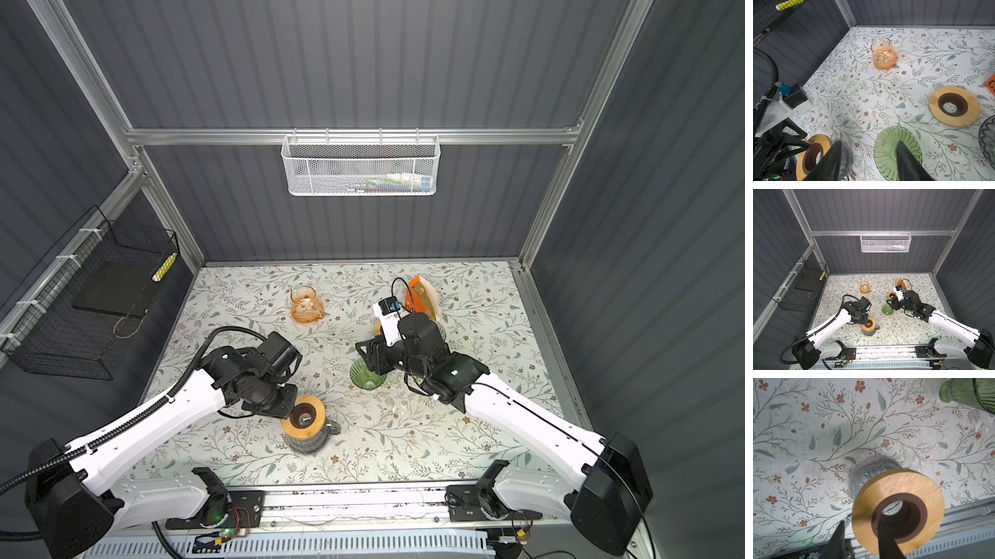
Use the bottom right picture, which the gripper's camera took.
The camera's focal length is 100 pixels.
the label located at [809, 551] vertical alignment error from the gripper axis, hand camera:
7.5 inches down.
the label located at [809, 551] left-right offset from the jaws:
4.8 inches left.
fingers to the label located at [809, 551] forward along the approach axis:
2.9 inches.
